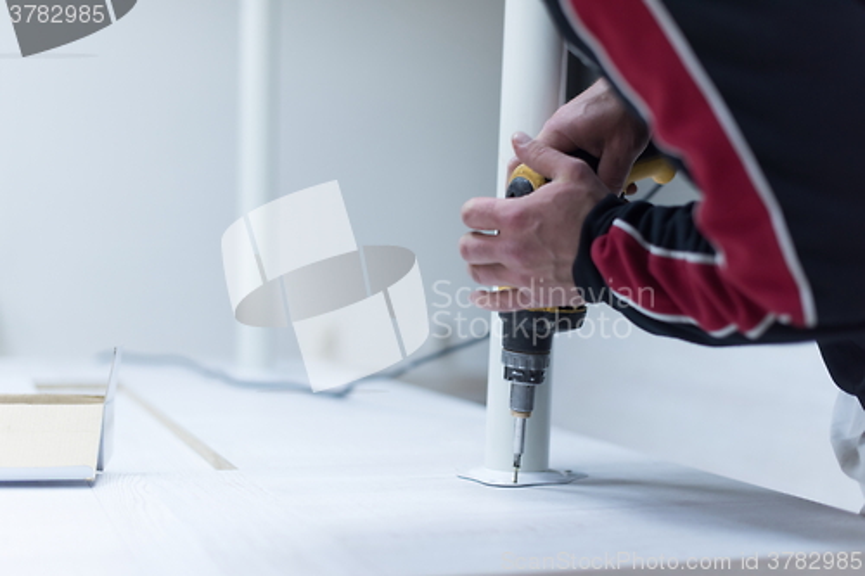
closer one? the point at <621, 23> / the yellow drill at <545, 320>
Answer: The point at <621, 23>
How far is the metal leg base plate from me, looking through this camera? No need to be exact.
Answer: 94 centimeters
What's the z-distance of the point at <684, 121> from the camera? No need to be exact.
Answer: 65 centimeters
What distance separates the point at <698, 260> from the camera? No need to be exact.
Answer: 69 centimeters
